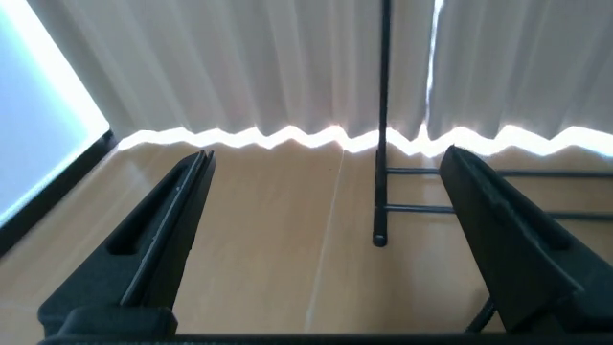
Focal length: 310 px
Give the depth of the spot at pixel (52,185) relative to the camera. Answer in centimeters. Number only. 124.4
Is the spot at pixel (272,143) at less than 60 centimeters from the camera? no
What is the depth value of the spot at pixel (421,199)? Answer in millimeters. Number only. 976
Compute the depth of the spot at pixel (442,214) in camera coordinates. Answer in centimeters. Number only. 92.8
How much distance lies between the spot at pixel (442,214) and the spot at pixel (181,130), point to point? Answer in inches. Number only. 45.2
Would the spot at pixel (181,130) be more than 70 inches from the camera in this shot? no
